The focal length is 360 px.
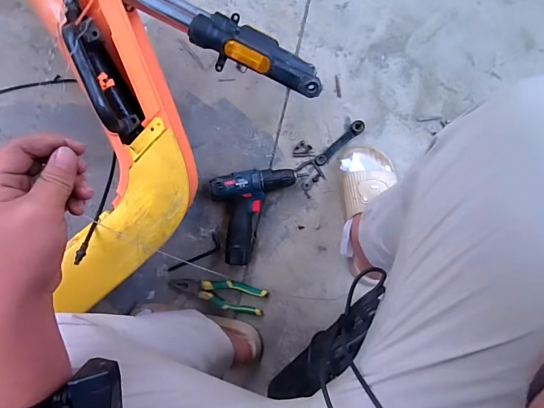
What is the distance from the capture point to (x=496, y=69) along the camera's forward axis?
809mm

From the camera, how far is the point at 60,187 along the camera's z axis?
0.27 meters

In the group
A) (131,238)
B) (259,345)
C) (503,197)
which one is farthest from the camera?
(259,345)

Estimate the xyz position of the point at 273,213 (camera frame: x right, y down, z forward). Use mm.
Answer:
(2, 21, 795)

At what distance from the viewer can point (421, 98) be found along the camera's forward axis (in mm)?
803

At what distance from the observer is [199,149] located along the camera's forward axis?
0.80 metres

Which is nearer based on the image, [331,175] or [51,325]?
[51,325]

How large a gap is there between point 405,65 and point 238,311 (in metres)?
0.66

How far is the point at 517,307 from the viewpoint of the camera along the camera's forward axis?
0.27m

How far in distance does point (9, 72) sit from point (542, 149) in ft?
3.42

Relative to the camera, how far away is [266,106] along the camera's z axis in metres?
0.80

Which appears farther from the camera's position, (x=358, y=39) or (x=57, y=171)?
(x=358, y=39)

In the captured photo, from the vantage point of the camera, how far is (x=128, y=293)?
773mm

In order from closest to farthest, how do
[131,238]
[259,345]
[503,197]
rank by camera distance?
1. [503,197]
2. [131,238]
3. [259,345]

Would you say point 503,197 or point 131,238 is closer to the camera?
point 503,197

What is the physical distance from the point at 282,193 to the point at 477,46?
0.53m

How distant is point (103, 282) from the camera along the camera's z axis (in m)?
0.53

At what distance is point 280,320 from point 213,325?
0.577 ft

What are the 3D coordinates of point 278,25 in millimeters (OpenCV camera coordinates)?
(14, -401, 804)

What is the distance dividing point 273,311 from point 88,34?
619 millimetres

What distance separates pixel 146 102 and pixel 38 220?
29.3 centimetres

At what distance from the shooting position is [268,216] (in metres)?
0.80

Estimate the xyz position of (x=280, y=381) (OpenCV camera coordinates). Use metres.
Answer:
(0.016, 0.382, 0.771)
